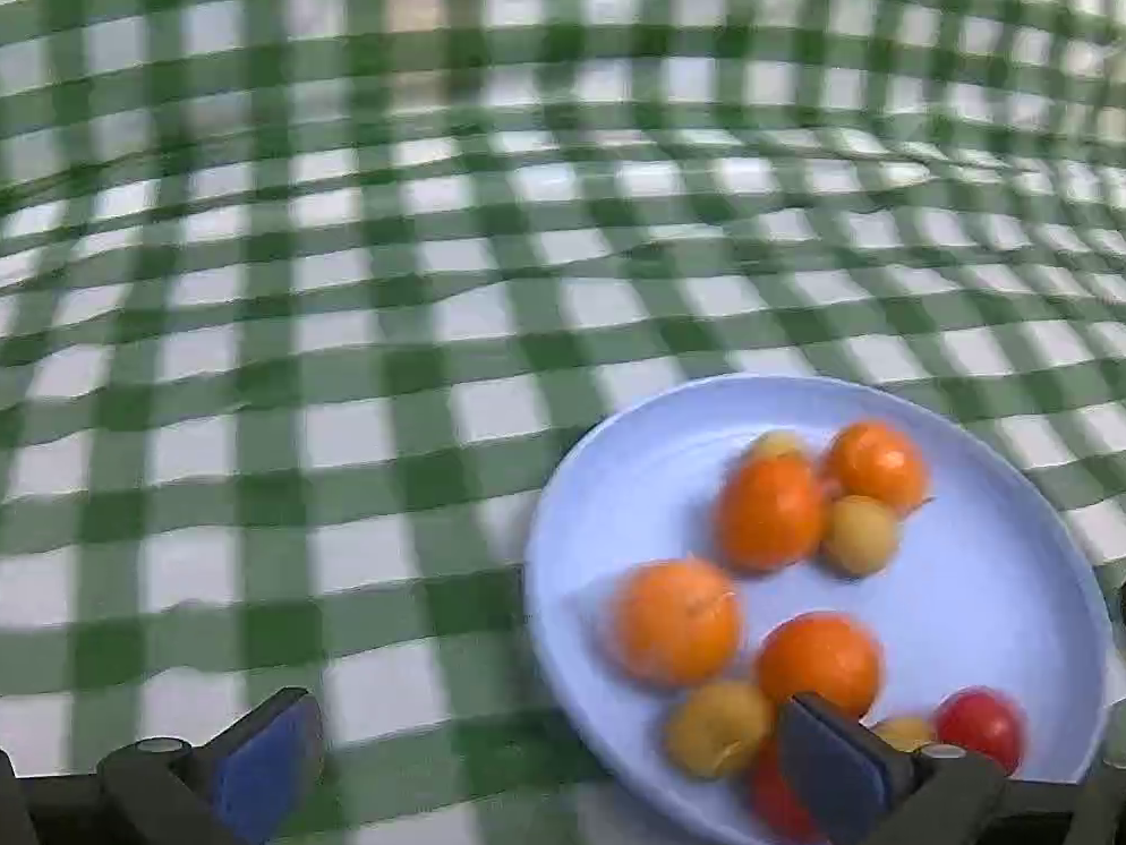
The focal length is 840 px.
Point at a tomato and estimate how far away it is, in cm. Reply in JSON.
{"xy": [983, 722], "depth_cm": 21.3}
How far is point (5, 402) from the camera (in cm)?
30.9
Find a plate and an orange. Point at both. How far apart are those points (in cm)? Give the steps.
Plate: at (989, 594), depth ≈ 27.9 cm
Orange: at (675, 620), depth ≈ 23.0 cm
Difference across the image ≈ 12.6 cm
Depth difference = 27.9 − 23.0 = 4.9 cm
Straight-line distance = √(difference across the image² + depth difference²) = √(12.6² + 4.9²) = 13.5 cm
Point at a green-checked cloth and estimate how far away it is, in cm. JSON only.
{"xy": [329, 124], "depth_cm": 47.3}
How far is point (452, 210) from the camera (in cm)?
43.1
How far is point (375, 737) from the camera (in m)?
0.23
